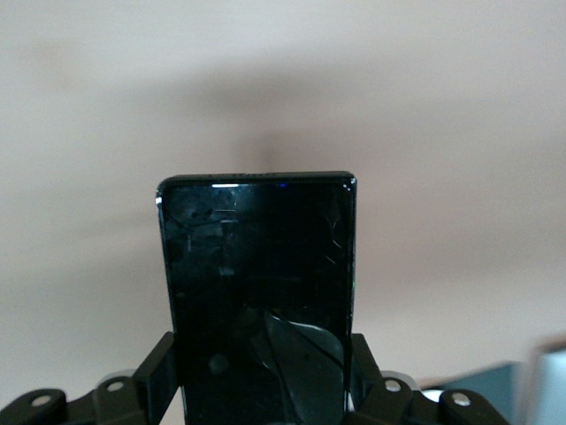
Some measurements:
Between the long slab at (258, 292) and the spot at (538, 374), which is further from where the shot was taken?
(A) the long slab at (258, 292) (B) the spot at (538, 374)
B
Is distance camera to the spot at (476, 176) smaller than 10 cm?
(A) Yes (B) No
B
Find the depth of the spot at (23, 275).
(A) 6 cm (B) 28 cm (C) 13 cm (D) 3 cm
B
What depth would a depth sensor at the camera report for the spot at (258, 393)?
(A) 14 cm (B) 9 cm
A
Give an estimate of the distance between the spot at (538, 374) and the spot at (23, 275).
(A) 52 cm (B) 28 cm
A
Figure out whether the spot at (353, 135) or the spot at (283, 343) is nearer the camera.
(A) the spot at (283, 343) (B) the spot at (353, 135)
A
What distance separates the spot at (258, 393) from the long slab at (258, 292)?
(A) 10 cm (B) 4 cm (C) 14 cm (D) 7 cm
B
